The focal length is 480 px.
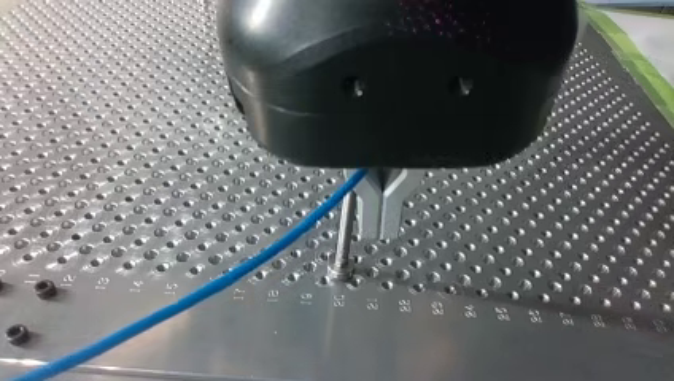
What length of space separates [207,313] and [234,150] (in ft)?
0.53

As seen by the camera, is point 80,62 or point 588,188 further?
point 80,62

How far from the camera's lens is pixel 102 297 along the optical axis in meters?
0.28

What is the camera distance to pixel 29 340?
0.25 meters

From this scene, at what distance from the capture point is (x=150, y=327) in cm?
26.4

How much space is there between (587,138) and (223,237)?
13.93 inches

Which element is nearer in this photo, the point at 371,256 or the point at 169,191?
the point at 371,256

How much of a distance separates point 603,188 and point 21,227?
17.14 inches

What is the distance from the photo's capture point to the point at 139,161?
1.227 feet

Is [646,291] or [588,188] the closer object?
[646,291]

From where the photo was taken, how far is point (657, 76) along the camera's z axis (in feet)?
1.94

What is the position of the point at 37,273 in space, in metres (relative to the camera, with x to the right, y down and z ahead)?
(-0.180, 0.040, 0.286)

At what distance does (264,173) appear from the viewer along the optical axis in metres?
0.38

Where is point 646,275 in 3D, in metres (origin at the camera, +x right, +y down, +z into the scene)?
(0.208, 0.048, 0.332)

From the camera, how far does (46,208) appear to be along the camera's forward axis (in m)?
0.33

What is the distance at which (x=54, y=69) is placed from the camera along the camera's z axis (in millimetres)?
467

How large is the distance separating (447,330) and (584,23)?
2.044ft

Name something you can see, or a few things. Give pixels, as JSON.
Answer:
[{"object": "blue cable", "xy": [201, 292]}]
